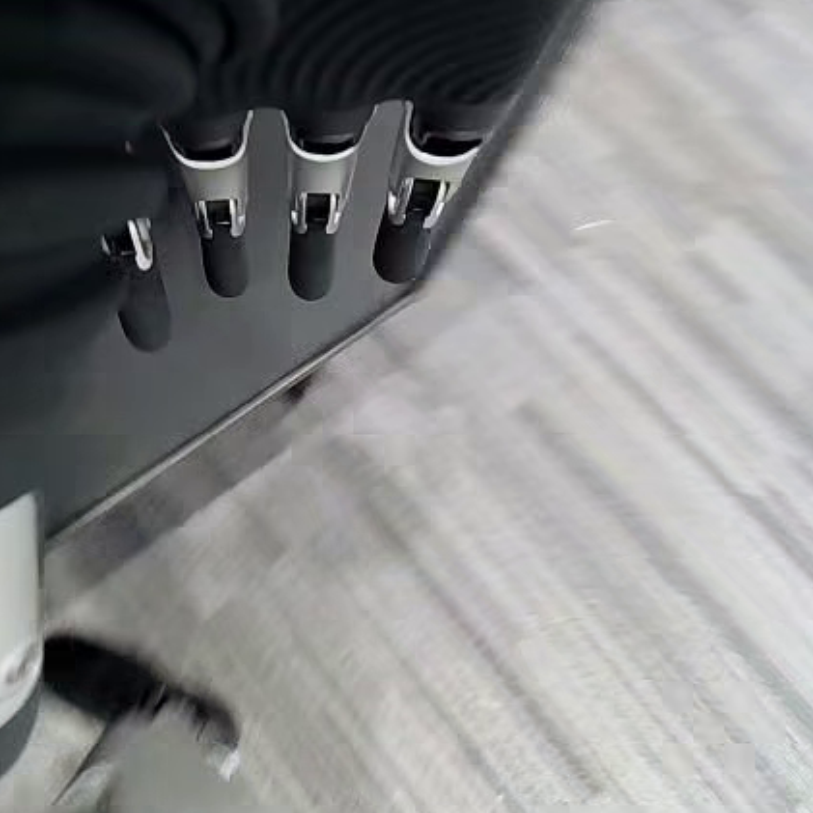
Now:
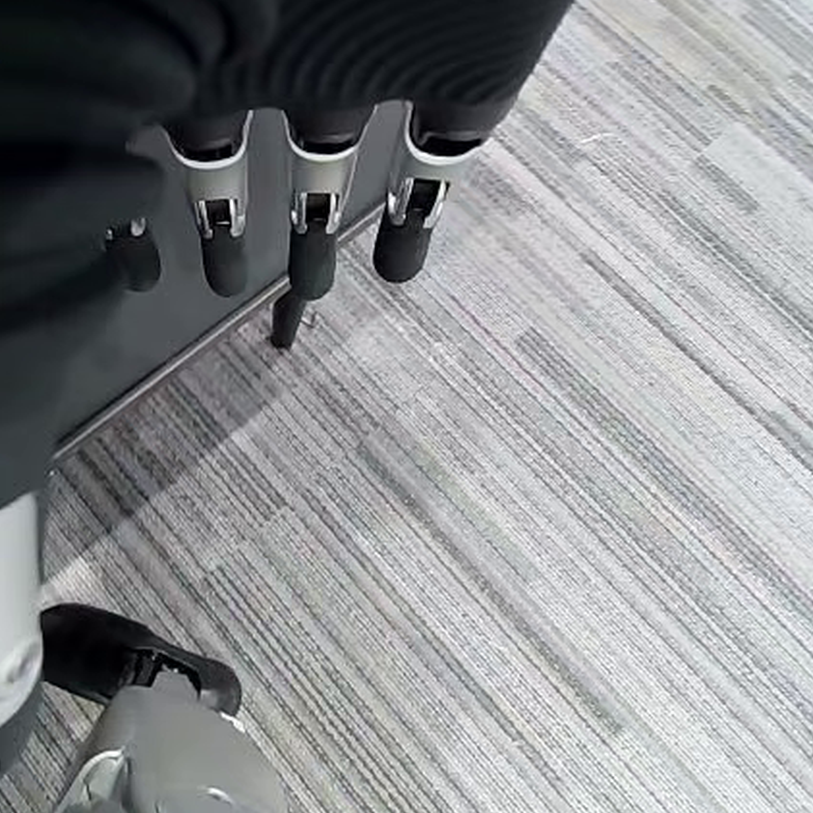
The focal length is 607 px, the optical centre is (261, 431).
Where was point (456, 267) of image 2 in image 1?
[458, 337]
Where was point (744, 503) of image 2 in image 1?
[723, 579]
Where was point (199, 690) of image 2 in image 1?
[203, 723]
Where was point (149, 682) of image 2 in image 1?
[154, 712]
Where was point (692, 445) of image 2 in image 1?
[676, 520]
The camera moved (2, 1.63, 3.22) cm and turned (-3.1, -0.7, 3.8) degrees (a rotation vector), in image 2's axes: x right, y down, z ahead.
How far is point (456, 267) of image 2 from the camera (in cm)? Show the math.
In image 1: (458, 337)
Lens distortion: small
With the camera's turn undone = (458, 337) rotated by (3.1, 0.7, -3.8) degrees = (460, 289)
Parallax in y = 289 − 267 = 22 px
Pixels from centre = 289 − 431 = -142 px
Depth = (focal length × move down − pixels from centre × move ahead) ÷ parallax = (607 × 1.63 − (-142) × 3.22) ÷ 22 = (989.41 − (-457.24)) ÷ 22 = 1446.65 ÷ 22 = 65.8 cm
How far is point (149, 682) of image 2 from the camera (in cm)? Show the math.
In image 1: (154, 712)
Lens distortion: small
With the camera's turn undone = (154, 712) rotated by (3.1, 0.7, -3.8) degrees = (181, 679)
Parallax in x = 181 − 149 = 32 px
Pixels from centre = 181 − 261 = -80 px
Depth = (focal length × move right − pixels from centre × move ahead) ÷ parallax = (607 × 2 − (-80) × 3.22) ÷ 32 = (1214 − (-257.6)) ÷ 32 = 1471.6 ÷ 32 = 46.0 cm
